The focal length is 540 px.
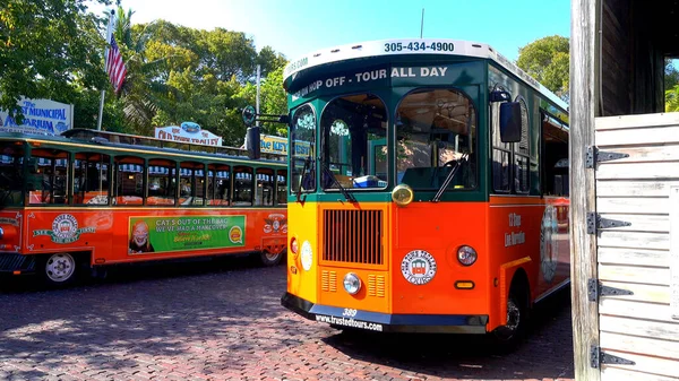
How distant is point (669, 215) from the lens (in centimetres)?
358

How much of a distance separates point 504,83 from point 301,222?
2591 mm

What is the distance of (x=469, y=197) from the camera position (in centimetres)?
507

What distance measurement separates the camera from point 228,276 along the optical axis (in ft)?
39.0

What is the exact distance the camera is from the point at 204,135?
22.2m

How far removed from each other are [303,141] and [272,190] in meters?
8.00

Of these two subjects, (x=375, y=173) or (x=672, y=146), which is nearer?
(x=672, y=146)

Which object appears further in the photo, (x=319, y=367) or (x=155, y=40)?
(x=155, y=40)

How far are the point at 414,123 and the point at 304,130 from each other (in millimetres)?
1381

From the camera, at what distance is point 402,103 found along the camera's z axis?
17.2ft

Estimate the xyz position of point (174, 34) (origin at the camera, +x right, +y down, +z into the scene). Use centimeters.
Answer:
(-1061, -1006, 3497)

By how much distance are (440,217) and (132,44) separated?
83.0ft

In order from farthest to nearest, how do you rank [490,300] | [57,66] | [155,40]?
[155,40], [57,66], [490,300]

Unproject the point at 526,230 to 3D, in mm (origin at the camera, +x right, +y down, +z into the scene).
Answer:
(2119, 448, 6141)

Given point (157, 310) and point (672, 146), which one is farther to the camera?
point (157, 310)

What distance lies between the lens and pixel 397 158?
5.24 m

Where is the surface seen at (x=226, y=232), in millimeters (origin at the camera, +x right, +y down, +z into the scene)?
(-2623, 975, 12641)

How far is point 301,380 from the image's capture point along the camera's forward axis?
5.02 meters

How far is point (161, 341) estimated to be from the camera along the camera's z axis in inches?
251

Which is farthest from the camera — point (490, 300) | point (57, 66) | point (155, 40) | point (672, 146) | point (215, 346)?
point (155, 40)

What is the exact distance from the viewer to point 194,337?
6590mm

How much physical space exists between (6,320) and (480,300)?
20.8 feet

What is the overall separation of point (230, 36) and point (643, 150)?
37.0m
